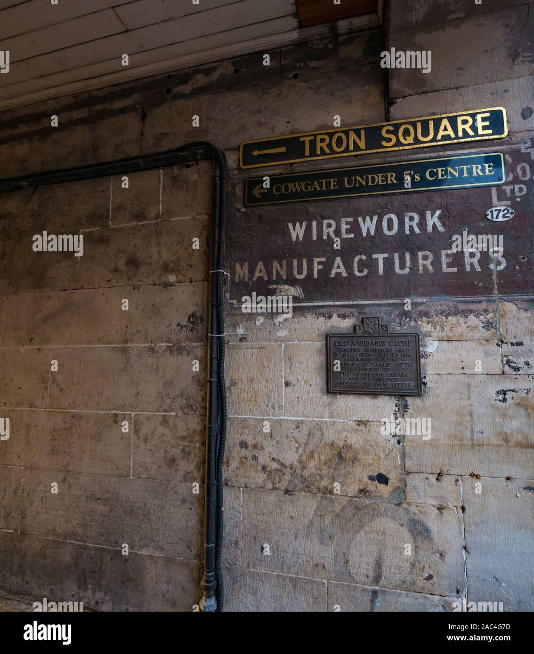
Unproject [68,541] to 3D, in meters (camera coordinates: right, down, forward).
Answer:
(-1.28, 1.38, 2.35)

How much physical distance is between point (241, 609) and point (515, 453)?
1673mm

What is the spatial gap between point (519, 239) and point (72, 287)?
2.76 m

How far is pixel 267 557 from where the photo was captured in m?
2.02

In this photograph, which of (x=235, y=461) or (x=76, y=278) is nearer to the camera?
(x=235, y=461)

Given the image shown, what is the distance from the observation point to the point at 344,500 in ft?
6.43

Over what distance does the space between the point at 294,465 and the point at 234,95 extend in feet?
7.70

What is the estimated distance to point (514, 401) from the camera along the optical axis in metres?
1.82

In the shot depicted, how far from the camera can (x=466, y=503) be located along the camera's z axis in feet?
5.97

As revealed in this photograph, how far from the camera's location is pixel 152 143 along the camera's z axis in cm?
253

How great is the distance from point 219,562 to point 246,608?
0.28 metres

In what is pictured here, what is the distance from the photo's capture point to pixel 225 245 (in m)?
2.29

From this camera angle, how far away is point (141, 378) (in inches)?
92.5

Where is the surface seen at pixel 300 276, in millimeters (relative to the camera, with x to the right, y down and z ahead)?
(198, -295, 2145)

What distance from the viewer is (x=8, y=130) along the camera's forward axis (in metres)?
2.94

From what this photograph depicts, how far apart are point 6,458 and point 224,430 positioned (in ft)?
5.58

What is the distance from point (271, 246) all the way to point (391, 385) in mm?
1054

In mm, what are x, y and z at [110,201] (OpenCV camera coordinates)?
(-1101, -889, 2574)

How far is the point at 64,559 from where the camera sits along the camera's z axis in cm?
234

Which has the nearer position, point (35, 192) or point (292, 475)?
point (292, 475)

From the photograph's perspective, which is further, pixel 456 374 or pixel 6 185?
pixel 6 185
